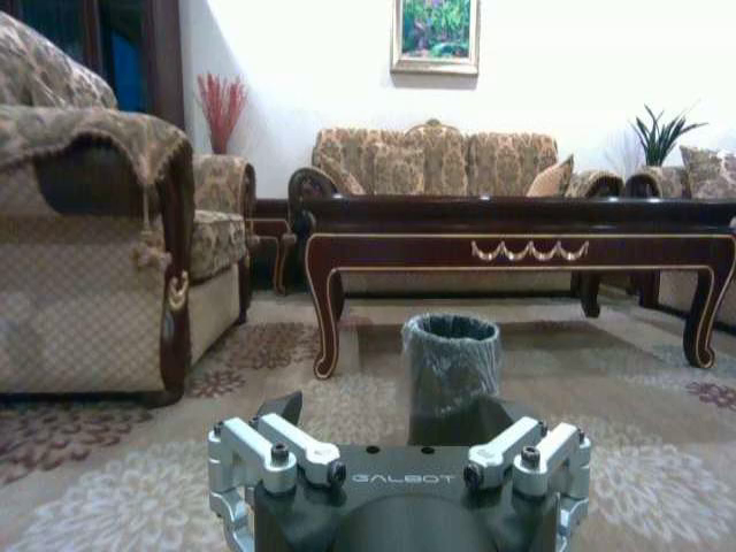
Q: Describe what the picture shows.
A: A robot gripper faces a bin with a plastic liner on the carpet of a living room with ornate patterned sofas and a dark wooden table.
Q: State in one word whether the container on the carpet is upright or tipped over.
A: Upright
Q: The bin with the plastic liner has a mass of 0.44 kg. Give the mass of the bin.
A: 0.44 kg
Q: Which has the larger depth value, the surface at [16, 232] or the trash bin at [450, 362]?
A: surface at [16, 232]
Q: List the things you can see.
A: There are patterned sofas and an armchair, a dark wooden table, a lined bin, plants, a framed picture, a patterned carpet and a robot gripper.
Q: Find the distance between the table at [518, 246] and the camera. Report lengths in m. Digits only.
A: 1.4
